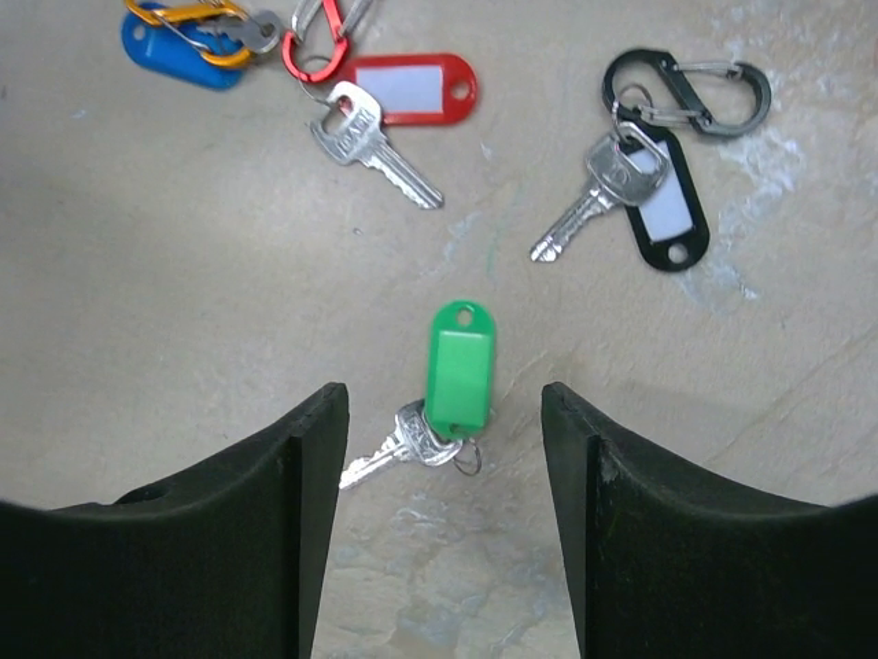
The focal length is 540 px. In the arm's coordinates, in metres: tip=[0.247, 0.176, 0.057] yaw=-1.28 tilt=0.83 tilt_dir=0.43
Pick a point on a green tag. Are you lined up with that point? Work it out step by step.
Green tag: pixel (461, 332)
Where the gripper would land if it went straight down: (462, 374)
Error right in the picture: about 0.000 m
Error up in the picture: about 0.015 m
Picture right, in the arm's axes = (cos(yaw), sin(yaw)) = (cos(-1.28), sin(-1.28)) = (0.287, -0.958)
Picture up, in the arm's axes = (-sin(yaw), cos(yaw)) = (0.958, 0.287)
Move = error right * picture right + error up * picture up = 0.000 * (0.287, -0.958) + 0.015 * (0.958, 0.287) = (0.014, 0.004) m
New position = tip + move = (0.247, 0.176) + (0.014, 0.004) = (0.261, 0.180) m
Distance to move = sqrt(0.014^2 + 0.004^2) = 0.015 m
Lined up (within 0.02 m)? 0.015 < 0.02, so yes
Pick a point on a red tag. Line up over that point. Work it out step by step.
Red tag: pixel (431, 88)
Where the gripper would land if it went straight down: (462, 374)
Error right in the picture: about -0.009 m
Error up in the picture: about 0.097 m
Picture right, in the arm's axes = (cos(yaw), sin(yaw)) = (cos(-1.28), sin(-1.28)) = (0.287, -0.958)
Picture up, in the arm's axes = (-sin(yaw), cos(yaw)) = (0.958, 0.287)
Move = error right * picture right + error up * picture up = -0.009 * (0.287, -0.958) + 0.097 * (0.958, 0.287) = (0.090, 0.036) m
New position = tip + move = (0.247, 0.176) + (0.090, 0.036) = (0.337, 0.212) m
Distance to move = sqrt(0.090^2 + 0.036^2) = 0.097 m
Already lined up (within 0.02 m)? 0.097 >= 0.02, so no
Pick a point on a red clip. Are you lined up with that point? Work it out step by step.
Red clip: pixel (316, 76)
Where the gripper would land if it went straight down: (462, 374)
Error right in the picture: about -0.049 m
Error up in the picture: about 0.102 m
Picture right, in the arm's axes = (cos(yaw), sin(yaw)) = (cos(-1.28), sin(-1.28)) = (0.287, -0.958)
Picture up, in the arm's axes = (-sin(yaw), cos(yaw)) = (0.958, 0.287)
Move = error right * picture right + error up * picture up = -0.049 * (0.287, -0.958) + 0.102 * (0.958, 0.287) = (0.084, 0.076) m
New position = tip + move = (0.247, 0.176) + (0.084, 0.076) = (0.331, 0.252) m
Distance to move = sqrt(0.084^2 + 0.076^2) = 0.113 m
Lined up (within 0.02 m)? 0.113 >= 0.02, so no
